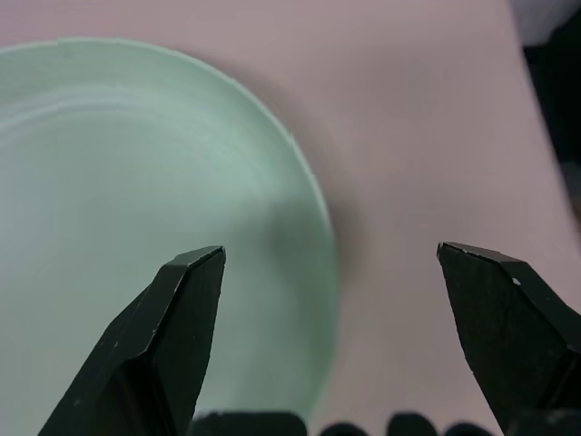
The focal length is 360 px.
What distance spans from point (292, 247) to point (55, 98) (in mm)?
119

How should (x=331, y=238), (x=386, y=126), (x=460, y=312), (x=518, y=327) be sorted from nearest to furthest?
1. (x=518, y=327)
2. (x=460, y=312)
3. (x=331, y=238)
4. (x=386, y=126)

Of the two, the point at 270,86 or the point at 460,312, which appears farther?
the point at 270,86

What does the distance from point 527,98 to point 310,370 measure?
15.6 cm

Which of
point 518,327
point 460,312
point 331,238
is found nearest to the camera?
point 518,327

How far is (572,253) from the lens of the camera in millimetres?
146

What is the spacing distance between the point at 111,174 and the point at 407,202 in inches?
4.86

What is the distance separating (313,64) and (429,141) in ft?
0.203

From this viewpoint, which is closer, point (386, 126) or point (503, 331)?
point (503, 331)

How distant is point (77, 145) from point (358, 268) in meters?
0.128

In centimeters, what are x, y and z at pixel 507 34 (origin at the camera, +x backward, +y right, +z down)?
(-17.2, 10.8, -8.9)

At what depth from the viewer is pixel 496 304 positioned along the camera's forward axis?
0.251ft

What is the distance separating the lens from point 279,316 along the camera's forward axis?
0.431 feet

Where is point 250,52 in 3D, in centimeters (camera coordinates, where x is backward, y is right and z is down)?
(-16.0, -1.6, -7.4)

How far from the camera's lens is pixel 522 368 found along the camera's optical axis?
69 millimetres

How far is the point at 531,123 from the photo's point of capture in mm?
162

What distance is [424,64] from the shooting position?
0.541 ft

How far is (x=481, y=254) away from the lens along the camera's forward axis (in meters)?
0.084

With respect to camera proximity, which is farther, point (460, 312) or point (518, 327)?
point (460, 312)

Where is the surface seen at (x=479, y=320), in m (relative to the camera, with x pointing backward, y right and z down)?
(-0.082, 0.045, 0.024)

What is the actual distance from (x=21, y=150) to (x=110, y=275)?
2.72 inches

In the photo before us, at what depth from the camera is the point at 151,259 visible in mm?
142

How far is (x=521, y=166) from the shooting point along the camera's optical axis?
0.512 ft
